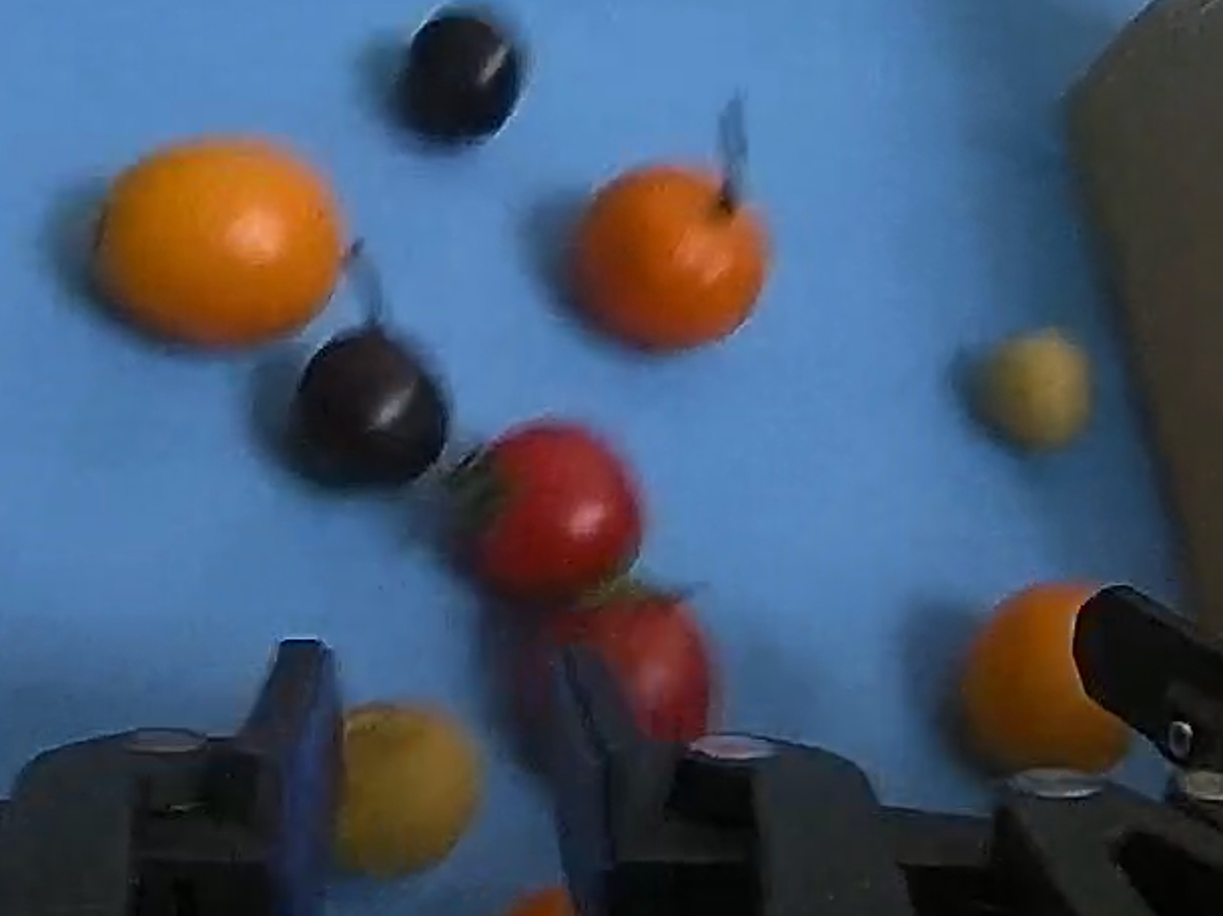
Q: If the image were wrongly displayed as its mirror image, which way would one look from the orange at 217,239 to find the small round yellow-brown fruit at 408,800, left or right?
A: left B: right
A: A
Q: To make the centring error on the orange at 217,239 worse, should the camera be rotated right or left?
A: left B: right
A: B
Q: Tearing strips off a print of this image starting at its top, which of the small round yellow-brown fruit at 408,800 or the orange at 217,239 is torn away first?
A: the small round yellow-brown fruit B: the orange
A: B
